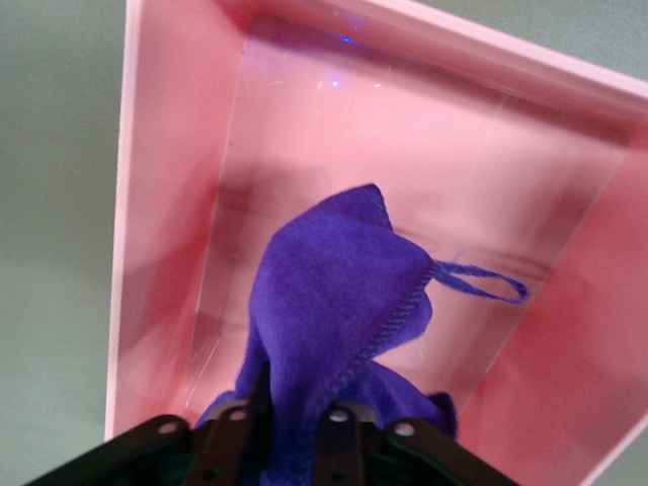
The camera sees the tray at pixel (167, 203) at a depth of 17.5 cm.
Between the spot at pixel (409, 28) and the spot at pixel (301, 263), the lens is nearest to the spot at pixel (409, 28).
The distance between the lens and the spot at pixel (95, 258) is 26.8 cm.
The cloth at pixel (334, 282) sits 15.4 cm from the camera.
In this photo, of the spot at pixel (254, 426) and the spot at pixel (554, 366), the one closer to the camera is the spot at pixel (254, 426).
In the real scene, the cloth at pixel (334, 282) and the spot at pixel (186, 49) are separated by 10.5 cm, point to point.
Between the tray at pixel (167, 203) and the spot at pixel (554, 366), the distance is 23.0 cm.
